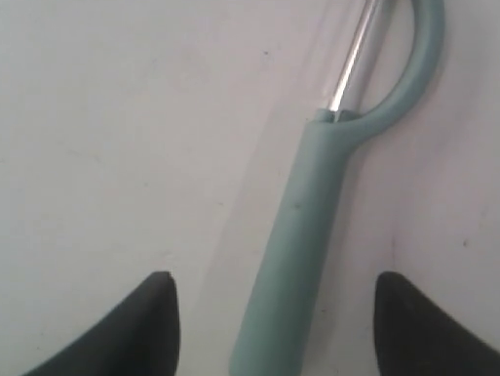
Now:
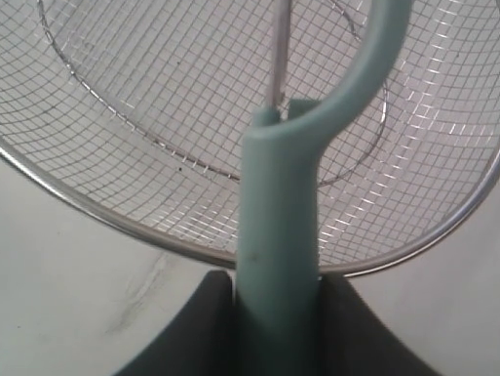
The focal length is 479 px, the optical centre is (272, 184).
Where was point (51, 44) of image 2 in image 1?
out of view
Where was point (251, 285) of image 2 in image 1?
moved
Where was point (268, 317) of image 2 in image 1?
moved
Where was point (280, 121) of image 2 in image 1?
moved
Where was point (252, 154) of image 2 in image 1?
moved
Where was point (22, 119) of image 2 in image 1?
out of view
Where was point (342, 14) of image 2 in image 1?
out of view
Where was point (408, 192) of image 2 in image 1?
out of view
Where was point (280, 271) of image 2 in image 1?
moved
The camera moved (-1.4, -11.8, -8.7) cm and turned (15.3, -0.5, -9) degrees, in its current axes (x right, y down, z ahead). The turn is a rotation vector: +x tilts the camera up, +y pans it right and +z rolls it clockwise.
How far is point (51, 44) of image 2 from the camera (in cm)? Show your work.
Match in image 1: out of view, so can't triangulate
Depth ≈ 26.3 cm
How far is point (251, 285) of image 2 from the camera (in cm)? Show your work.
Match in image 1: it moved, so can't triangulate
Depth ≈ 10.3 cm
